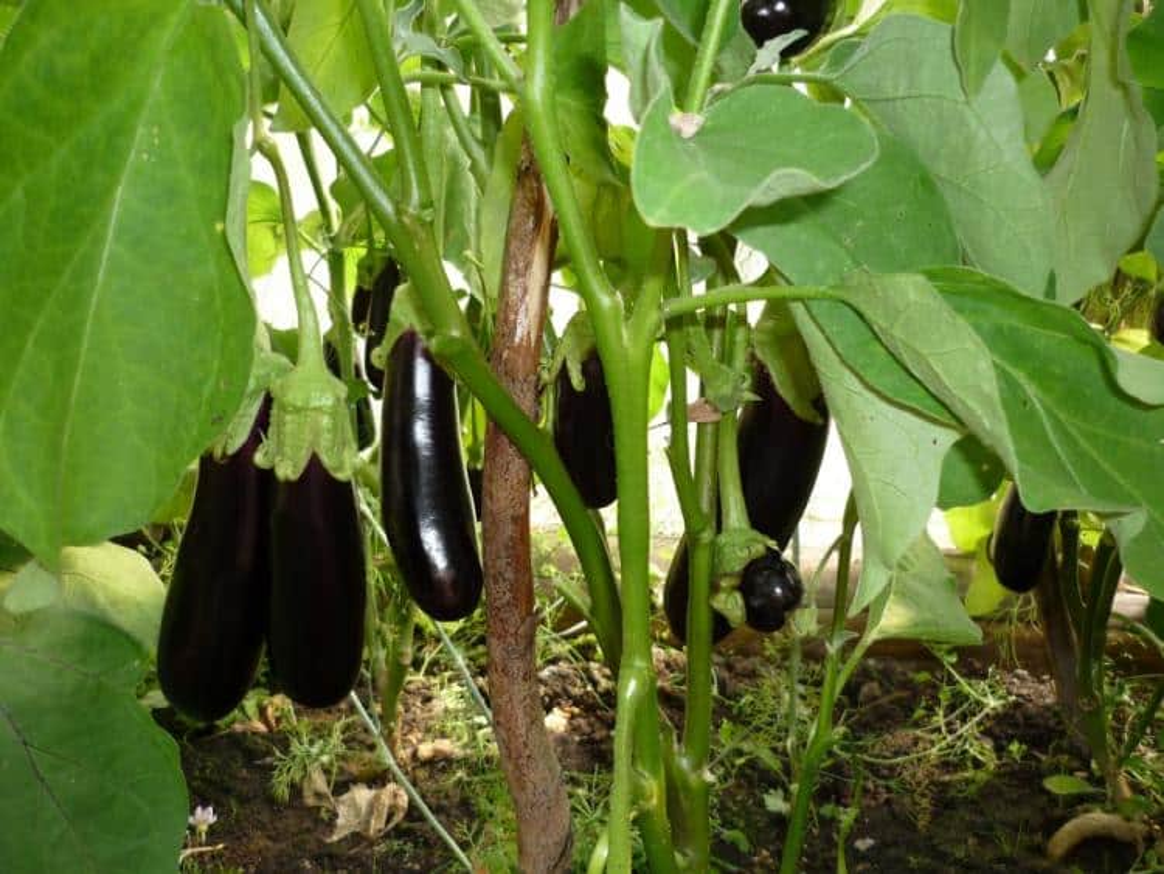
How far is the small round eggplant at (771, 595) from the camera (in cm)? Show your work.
Endpoints: (770, 547), (770, 633)
Actual size: about 4.4 cm
Size in the image = 633 - 547 = 86 px
Focal length: about 1150 px
Depth = focal length * actual size / size in the image = 1150 * 4.4 / 86 = 58.8 cm
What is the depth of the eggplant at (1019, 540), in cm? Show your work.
Endpoints: (1011, 486), (1021, 594)
Actual size: about 7.5 cm
Size in the image = sqrt((1021 - 1011)^2 + (594 - 486)^2) = 108 px
Depth = focal length * actual size / size in the image = 1150 * 7.5 / 108 = 79.9 cm
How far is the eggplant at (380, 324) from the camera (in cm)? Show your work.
Endpoints: (392, 259), (370, 384)
Actual size: about 8.7 cm
Size in the image = sqrt((392 - 370)^2 + (384 - 259)^2) = 127 px
Depth = focal length * actual size / size in the image = 1150 * 8.7 / 127 = 78.8 cm
